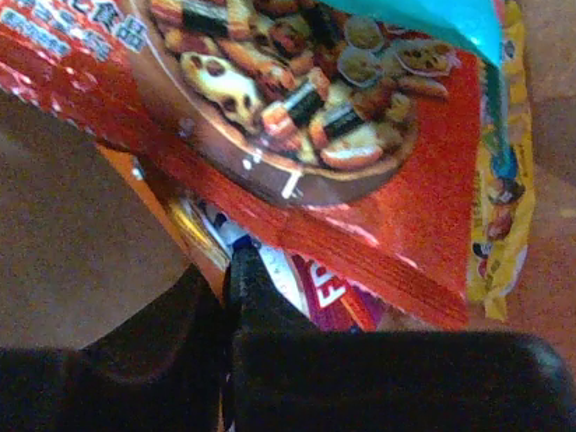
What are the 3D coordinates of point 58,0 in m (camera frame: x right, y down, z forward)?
(-0.044, -0.041, 0.101)

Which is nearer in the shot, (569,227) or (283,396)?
(283,396)

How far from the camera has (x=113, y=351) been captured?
0.08 m

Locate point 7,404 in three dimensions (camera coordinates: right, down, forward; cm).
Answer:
(-1.6, 1.1, 3.1)

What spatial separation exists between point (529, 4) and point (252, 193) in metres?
0.14

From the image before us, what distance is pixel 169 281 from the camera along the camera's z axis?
0.618 ft

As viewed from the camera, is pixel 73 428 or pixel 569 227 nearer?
pixel 73 428

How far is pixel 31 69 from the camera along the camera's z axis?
0.10 meters

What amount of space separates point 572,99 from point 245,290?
16.3 centimetres

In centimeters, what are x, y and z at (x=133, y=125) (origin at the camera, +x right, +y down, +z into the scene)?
(-3.1, -1.8, 10.8)

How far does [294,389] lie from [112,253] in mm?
148

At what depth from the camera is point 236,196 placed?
0.12m

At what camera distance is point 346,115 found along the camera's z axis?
0.405 feet

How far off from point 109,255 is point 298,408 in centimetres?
14.8

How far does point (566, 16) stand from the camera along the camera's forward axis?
193 millimetres

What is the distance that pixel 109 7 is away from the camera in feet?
0.34

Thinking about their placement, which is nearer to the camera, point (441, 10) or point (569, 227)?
point (441, 10)

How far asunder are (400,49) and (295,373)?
0.11 meters

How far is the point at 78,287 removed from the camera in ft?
0.54

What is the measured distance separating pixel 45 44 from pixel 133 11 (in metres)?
0.02

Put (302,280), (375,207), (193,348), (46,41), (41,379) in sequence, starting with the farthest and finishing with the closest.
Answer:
(302,280)
(375,207)
(46,41)
(193,348)
(41,379)

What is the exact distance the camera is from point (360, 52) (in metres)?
0.13

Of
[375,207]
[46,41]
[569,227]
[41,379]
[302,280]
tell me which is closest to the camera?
[41,379]
